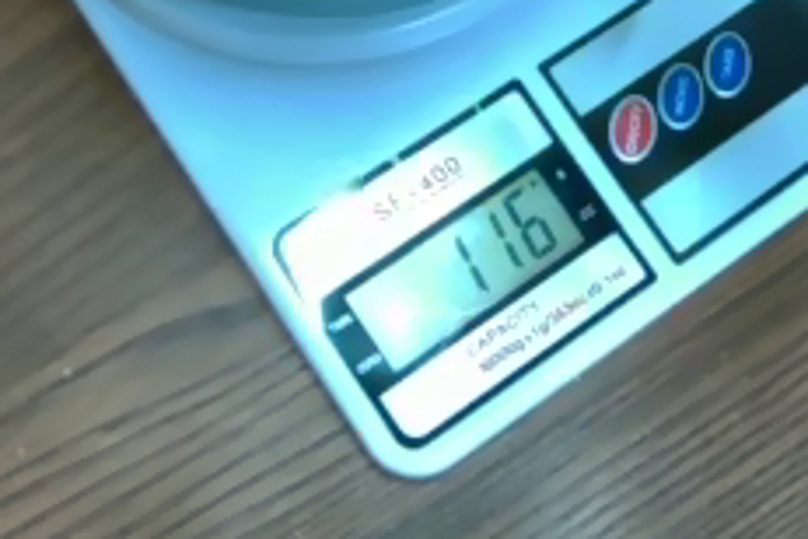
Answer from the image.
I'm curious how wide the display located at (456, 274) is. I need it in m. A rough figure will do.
0.02m
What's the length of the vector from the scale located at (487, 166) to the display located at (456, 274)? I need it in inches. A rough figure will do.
1in
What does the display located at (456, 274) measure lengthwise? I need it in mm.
52mm
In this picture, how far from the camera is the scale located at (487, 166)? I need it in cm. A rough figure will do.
26cm
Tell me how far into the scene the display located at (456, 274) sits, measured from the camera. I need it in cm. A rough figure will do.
25cm
